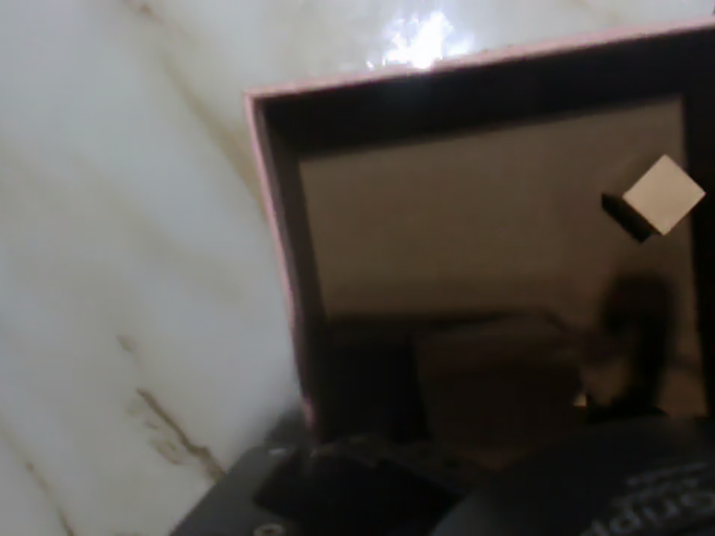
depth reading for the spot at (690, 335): 0.249 metres
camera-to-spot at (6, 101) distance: 0.253 metres
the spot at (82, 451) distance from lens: 0.265 metres
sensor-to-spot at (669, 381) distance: 0.251 metres
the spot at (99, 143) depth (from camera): 0.253 metres
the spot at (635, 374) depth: 0.252 metres
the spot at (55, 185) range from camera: 0.255 metres
